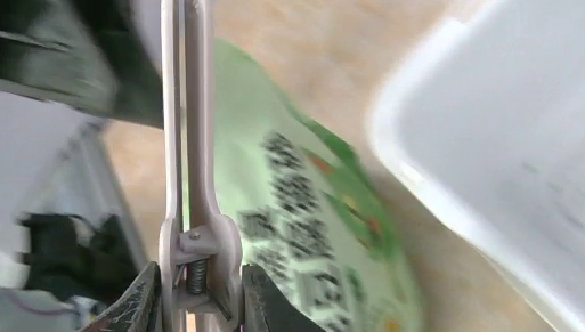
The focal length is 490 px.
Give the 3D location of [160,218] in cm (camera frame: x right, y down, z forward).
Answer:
(-17.4, 6.9, 62.8)

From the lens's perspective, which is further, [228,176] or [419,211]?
[419,211]

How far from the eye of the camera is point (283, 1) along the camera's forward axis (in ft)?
2.111

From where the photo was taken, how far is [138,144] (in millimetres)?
714

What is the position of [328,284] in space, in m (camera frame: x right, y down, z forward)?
(0.021, 0.071, 0.297)

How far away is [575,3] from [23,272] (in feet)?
1.726

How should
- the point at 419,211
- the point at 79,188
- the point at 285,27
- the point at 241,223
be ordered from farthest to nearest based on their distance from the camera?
the point at 79,188
the point at 285,27
the point at 419,211
the point at 241,223

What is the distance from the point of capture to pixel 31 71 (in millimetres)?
220

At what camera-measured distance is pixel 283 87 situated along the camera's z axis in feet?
1.941

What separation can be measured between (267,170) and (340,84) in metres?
0.237

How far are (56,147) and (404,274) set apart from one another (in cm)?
68.0

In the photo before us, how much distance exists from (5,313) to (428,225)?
70.0 cm

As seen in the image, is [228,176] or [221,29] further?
[221,29]

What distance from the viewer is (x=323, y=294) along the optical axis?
0.966 ft

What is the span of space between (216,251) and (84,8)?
21.0 centimetres

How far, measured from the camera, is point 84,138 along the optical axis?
0.806m

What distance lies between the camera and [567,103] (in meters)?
0.402

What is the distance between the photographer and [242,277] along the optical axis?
12.9cm

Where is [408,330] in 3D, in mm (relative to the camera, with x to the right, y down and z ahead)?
(76, 109, 332)

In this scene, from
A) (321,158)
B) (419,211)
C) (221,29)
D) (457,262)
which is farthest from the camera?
(221,29)

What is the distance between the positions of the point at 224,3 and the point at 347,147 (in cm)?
38.7

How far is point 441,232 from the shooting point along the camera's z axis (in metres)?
0.427

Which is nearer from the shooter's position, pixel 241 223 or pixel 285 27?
pixel 241 223
